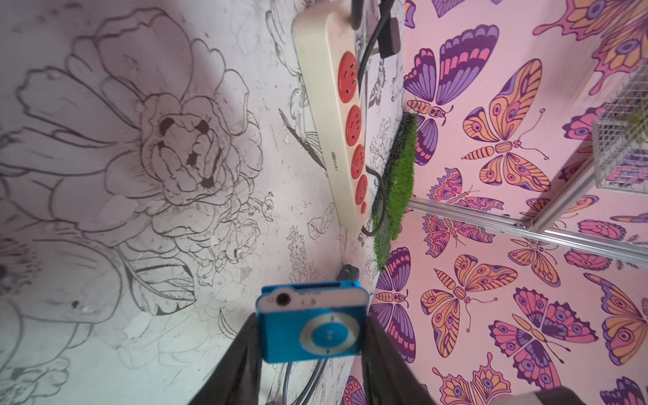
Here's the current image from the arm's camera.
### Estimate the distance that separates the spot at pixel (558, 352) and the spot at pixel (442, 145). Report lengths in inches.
roughly 22.5 in

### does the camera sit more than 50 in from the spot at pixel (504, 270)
no

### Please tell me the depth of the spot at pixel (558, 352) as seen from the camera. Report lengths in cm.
roughly 57.7 cm

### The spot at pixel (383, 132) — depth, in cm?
roughly 44.5 cm

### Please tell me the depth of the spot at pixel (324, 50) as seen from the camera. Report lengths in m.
roughly 0.163 m

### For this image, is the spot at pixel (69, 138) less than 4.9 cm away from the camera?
no

